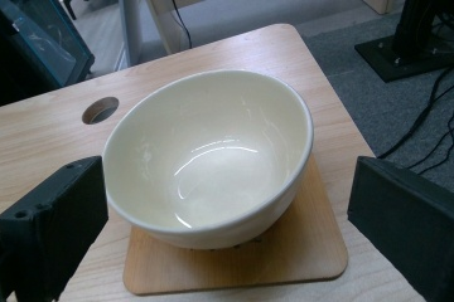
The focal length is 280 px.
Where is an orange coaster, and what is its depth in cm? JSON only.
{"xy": [296, 253], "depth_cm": 16.2}
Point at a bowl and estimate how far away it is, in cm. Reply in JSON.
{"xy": [208, 149], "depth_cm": 22.8}
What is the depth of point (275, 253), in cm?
16.5
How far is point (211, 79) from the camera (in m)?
0.199
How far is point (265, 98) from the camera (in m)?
0.184
